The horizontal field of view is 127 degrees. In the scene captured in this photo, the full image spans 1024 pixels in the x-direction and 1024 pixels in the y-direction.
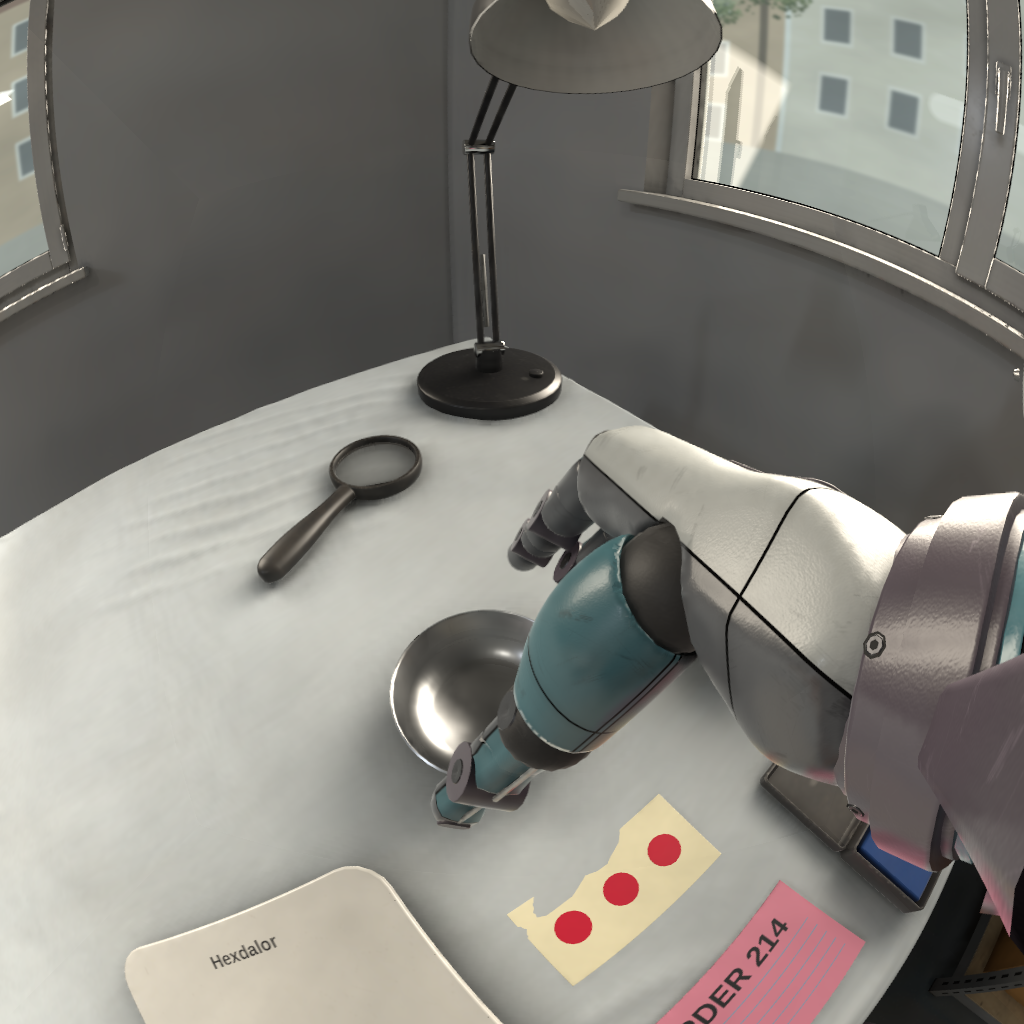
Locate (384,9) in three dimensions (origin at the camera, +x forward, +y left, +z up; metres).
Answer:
(0.805, 0.409, 1.611)

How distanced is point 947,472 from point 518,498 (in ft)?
2.65

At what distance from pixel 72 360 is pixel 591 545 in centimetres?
162.3

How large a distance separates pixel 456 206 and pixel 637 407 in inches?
39.46

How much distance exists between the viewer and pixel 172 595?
0.29 metres

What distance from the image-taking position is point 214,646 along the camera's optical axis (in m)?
0.26

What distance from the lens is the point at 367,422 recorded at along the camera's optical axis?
465 millimetres

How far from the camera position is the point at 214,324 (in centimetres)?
118.5

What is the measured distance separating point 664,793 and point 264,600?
11.19 inches

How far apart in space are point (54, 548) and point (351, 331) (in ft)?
4.58

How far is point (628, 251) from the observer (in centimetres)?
97.2

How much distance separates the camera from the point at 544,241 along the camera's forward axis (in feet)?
3.85

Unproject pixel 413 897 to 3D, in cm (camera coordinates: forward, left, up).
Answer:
(16.3, 4.7, -18.3)

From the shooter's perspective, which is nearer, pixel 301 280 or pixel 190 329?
pixel 190 329

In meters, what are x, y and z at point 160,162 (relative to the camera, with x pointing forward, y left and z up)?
(0.770, 0.999, 0.993)

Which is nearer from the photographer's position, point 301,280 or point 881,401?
point 881,401

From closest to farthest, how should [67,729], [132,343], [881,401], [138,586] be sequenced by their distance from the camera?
[67,729], [138,586], [881,401], [132,343]

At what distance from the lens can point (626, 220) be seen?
0.93m

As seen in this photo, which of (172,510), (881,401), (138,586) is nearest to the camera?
(138,586)

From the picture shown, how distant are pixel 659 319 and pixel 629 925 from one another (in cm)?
110.9

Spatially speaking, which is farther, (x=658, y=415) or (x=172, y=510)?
(x=658, y=415)

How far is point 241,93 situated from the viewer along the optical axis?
0.78m

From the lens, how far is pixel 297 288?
130.1 cm
